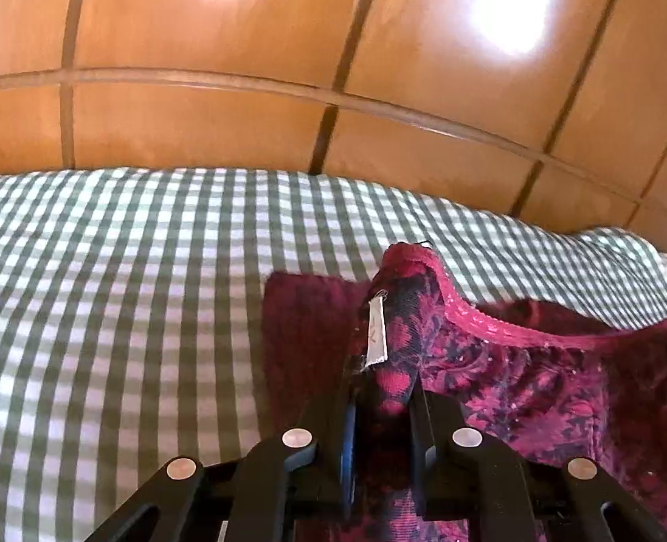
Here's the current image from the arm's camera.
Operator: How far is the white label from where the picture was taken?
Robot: approximately 0.103 meters
